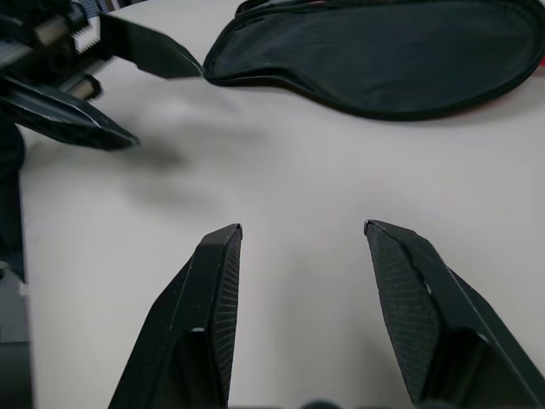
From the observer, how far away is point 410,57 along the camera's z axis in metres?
0.264

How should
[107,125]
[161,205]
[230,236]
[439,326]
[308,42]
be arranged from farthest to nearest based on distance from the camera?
1. [308,42]
2. [161,205]
3. [107,125]
4. [230,236]
5. [439,326]

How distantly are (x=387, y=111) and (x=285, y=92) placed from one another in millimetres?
84

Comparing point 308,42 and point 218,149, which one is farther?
point 308,42

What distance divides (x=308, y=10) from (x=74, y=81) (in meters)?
0.269

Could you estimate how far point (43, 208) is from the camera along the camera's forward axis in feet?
0.774

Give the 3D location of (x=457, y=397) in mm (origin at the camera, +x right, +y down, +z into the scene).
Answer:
(35, 36, 64)

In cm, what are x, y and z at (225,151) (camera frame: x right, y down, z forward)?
(-3.2, -3.6, 23.4)

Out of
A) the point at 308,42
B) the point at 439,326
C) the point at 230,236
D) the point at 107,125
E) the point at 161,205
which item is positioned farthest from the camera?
the point at 308,42

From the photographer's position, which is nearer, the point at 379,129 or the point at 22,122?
the point at 22,122

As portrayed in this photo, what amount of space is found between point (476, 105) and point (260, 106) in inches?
5.80

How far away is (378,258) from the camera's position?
92mm

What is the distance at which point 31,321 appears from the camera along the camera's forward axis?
173 millimetres

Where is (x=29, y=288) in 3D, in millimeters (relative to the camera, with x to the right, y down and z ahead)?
(-139, 48, 191)

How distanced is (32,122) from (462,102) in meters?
0.241

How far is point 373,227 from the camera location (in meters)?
0.098

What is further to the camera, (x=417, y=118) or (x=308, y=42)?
(x=308, y=42)

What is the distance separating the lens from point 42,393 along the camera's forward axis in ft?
0.470

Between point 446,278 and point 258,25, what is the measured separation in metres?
0.361

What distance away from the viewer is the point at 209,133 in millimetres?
253

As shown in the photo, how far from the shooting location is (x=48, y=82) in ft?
0.588

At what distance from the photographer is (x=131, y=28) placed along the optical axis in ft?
0.688

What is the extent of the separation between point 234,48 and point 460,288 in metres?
0.329
